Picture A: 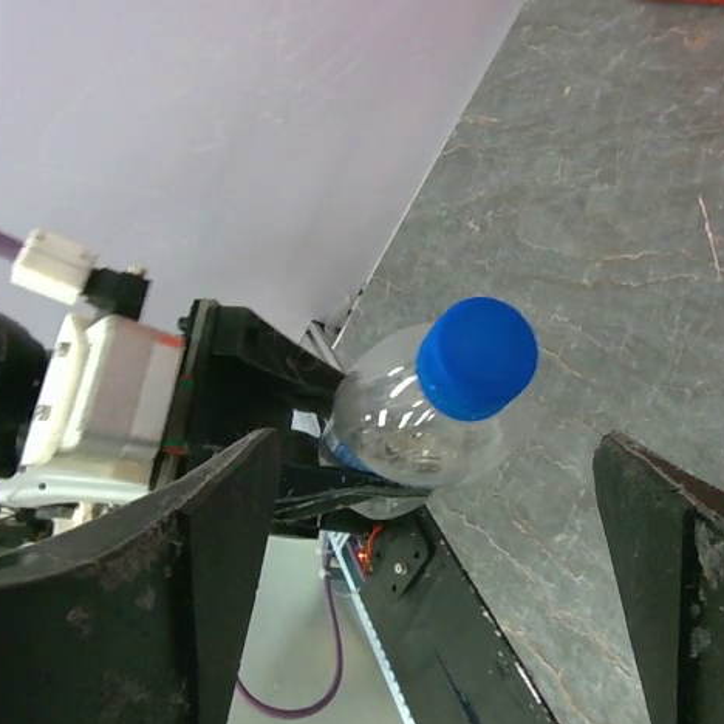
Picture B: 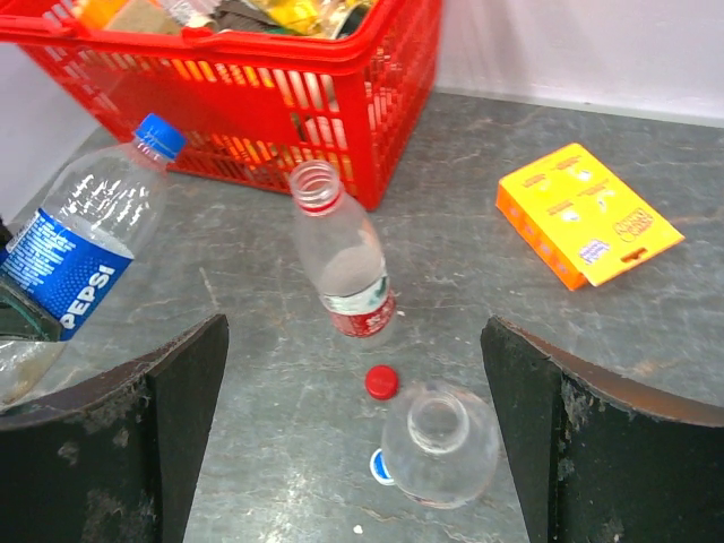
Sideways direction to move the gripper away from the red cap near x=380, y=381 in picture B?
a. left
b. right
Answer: a. left
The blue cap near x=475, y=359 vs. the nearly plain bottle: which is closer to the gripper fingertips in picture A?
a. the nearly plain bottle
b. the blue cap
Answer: b. the blue cap
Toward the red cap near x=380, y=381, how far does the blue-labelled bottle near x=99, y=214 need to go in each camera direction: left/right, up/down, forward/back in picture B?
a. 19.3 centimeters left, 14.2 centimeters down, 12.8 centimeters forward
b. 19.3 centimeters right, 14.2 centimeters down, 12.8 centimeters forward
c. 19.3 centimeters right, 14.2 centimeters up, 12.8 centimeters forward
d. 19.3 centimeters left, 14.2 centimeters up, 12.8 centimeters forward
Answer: b. 19.3 centimeters right, 14.2 centimeters down, 12.8 centimeters forward
